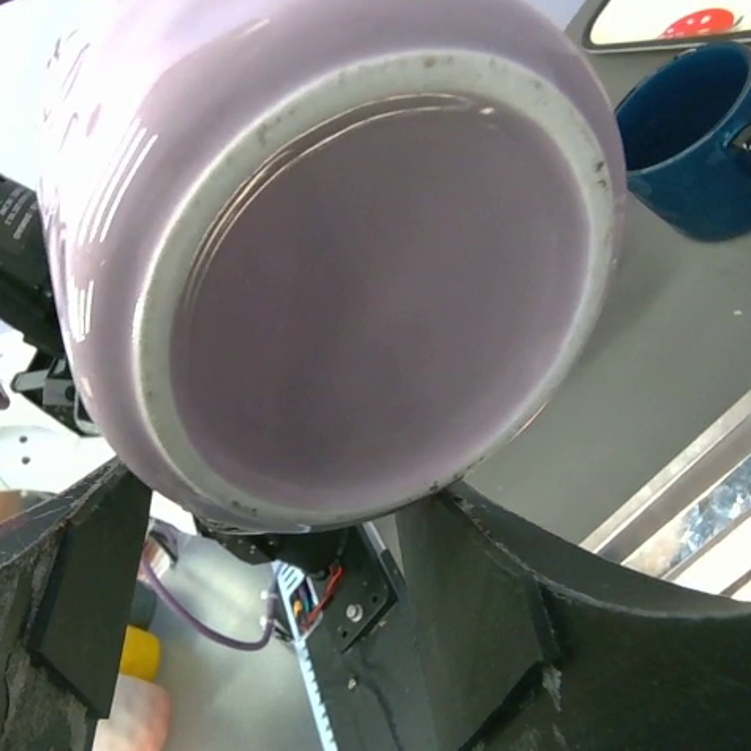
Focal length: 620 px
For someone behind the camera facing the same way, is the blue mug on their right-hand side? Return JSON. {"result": "yes"}
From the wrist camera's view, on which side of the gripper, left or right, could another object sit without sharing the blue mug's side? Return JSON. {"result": "left"}
